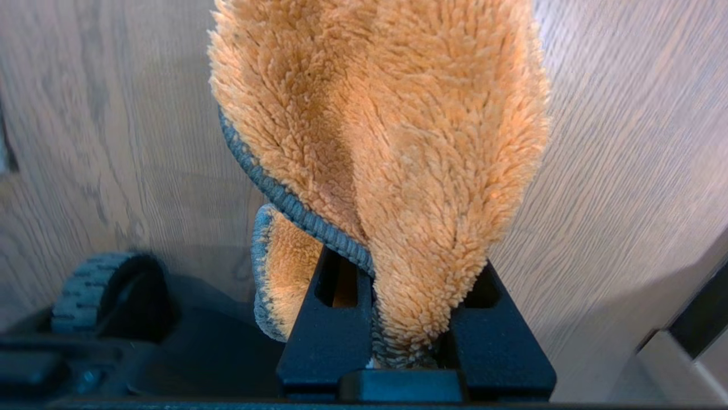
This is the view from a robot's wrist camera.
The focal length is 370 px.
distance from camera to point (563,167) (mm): 422
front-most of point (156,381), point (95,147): point (156,381)
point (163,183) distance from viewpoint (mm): 458
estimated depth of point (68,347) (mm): 348
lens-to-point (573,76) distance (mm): 375
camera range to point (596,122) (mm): 396
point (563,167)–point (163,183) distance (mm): 486
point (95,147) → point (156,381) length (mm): 287
